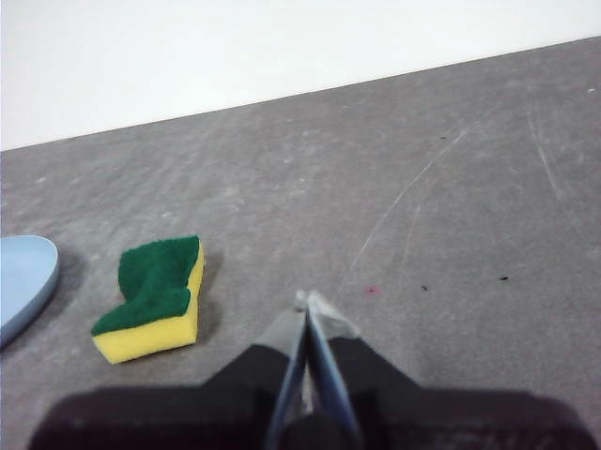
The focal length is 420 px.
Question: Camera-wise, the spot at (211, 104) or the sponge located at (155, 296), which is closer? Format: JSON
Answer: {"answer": "sponge located at (155, 296)"}

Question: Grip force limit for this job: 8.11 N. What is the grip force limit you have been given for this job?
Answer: The grip force limit is 8.11 N.

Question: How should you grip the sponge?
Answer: Close your fingers gently on its sides, since it is soft and will squash under pressure.

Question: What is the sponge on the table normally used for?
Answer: It is normally used for scrubbing and washing dishes or wiping surfaces.

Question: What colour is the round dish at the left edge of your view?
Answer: Light blue

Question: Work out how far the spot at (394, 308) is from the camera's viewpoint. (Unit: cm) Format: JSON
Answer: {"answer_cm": 28.8}

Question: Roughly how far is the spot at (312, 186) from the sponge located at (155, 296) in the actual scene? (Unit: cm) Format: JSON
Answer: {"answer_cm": 21.7}

